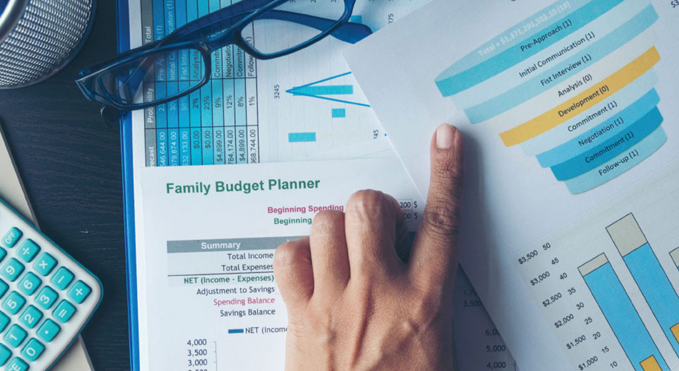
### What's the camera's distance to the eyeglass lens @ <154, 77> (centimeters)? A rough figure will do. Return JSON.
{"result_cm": 33}

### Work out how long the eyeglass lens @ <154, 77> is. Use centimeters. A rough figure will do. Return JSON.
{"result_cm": 5}

